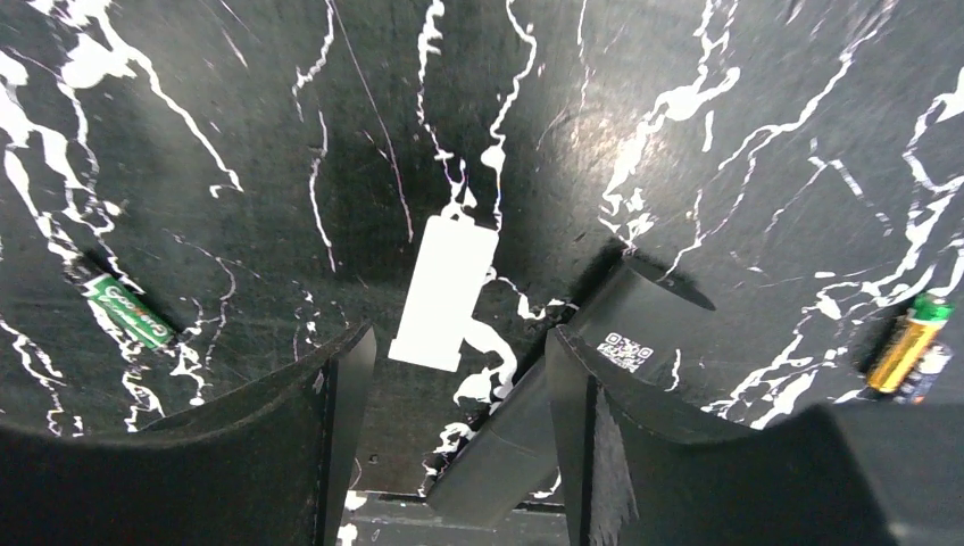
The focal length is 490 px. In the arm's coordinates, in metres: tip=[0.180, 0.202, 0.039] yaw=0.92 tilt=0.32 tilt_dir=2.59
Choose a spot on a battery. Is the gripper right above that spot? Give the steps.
Battery: pixel (929, 313)
Where the gripper would land: (462, 283)
Offset right in the picture ≈ 0.167 m
Offset up in the picture ≈ -0.010 m
Picture right, in the arm's axes = (cos(yaw), sin(yaw)) = (cos(0.92), sin(0.92)) = (0.606, 0.796)
Picture up, in the arm's axes = (-sin(yaw), cos(yaw)) = (-0.796, 0.606)
Move = offset right × picture right + offset up × picture up = 0.167 × (0.606, 0.796) + (-0.010) × (-0.796, 0.606) = (0.109, 0.127) m
New position = tip + move = (0.180, 0.202) + (0.109, 0.127) = (0.289, 0.329) m
Length of the move = √(0.109² + 0.127²) = 0.167 m
Lined up (within 0.02 m)? 0.167 ≥ 0.02, so no
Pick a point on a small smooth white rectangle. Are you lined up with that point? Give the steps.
Small smooth white rectangle: pixel (456, 250)
Where the gripper would land: (462, 283)
Offset right in the picture ≈ -0.002 m
Offset up in the picture ≈ 0.013 m
Picture right, in the arm's axes = (cos(yaw), sin(yaw)) = (cos(0.92), sin(0.92)) = (0.606, 0.796)
Picture up, in the arm's axes = (-sin(yaw), cos(yaw)) = (-0.796, 0.606)
Move = offset right × picture right + offset up × picture up = -0.002 × (0.606, 0.796) + 0.013 × (-0.796, 0.606) = (-0.012, 0.006) m
New position = tip + move = (0.180, 0.202) + (-0.012, 0.006) = (0.168, 0.208) m
Length of the move = √((-0.012)² + 0.006²) = 0.013 m
Lined up (within 0.02 m)? 0.013 < 0.02, so yes
